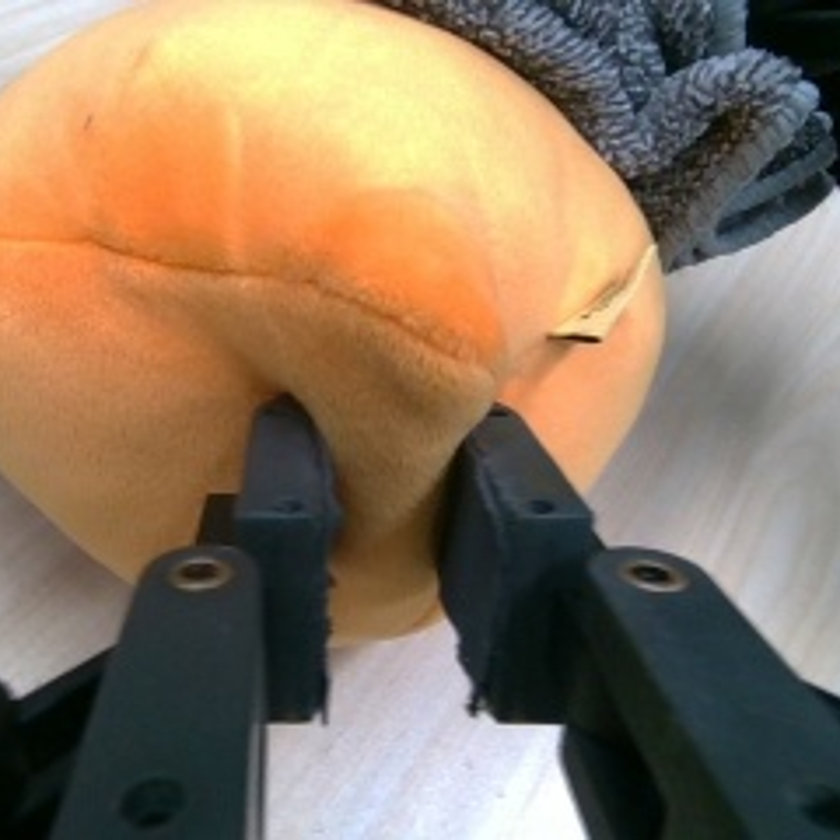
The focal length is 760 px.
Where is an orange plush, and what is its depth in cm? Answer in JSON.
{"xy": [267, 201], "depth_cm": 9.1}
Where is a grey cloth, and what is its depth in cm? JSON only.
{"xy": [687, 106], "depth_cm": 13.4}
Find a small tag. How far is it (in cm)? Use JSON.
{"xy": [586, 327], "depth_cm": 10.0}
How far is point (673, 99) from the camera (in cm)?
13.5
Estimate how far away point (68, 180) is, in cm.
9.3
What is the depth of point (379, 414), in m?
0.089
